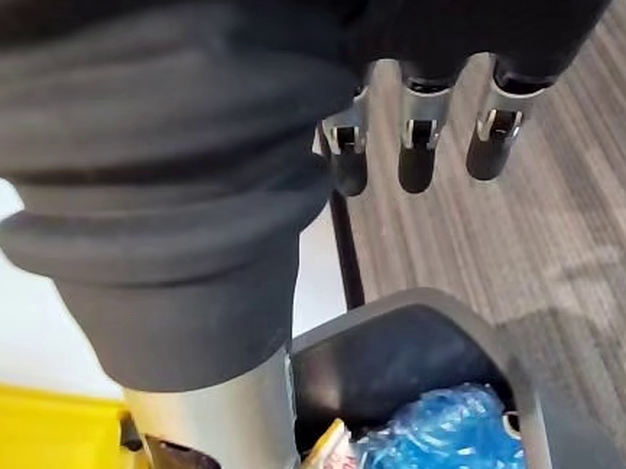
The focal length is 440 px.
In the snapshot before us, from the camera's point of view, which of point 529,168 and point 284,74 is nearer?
point 284,74

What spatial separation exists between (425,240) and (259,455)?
63.2 centimetres

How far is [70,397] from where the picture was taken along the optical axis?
31.6 cm

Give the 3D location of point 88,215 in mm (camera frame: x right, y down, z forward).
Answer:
(-25, -2, 51)

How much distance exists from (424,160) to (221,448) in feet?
0.462

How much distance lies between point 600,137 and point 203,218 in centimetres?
63.5

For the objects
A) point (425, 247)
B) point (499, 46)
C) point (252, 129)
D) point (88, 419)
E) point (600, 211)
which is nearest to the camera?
point (252, 129)

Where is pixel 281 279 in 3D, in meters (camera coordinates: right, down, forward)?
(-0.004, 0.006, 0.063)

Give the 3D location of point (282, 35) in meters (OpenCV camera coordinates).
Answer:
(-0.003, -0.022, 0.050)

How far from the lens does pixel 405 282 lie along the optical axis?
66.3cm

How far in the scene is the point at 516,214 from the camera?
1.909 ft

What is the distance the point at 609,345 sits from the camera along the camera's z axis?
1.484 ft

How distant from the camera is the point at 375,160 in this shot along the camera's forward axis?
0.799 m

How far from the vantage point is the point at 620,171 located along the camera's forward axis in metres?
0.513

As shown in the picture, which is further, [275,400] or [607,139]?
[607,139]

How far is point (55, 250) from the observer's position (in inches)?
2.07

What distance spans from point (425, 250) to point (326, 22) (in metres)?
0.634

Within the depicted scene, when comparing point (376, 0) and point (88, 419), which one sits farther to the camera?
point (88, 419)

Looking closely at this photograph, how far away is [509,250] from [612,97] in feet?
0.768

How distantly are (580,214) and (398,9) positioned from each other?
567mm

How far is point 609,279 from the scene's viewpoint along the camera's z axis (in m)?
0.478

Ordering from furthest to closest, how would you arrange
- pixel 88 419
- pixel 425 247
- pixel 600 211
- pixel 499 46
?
pixel 425 247 → pixel 600 211 → pixel 88 419 → pixel 499 46

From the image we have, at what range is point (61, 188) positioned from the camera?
0.051m
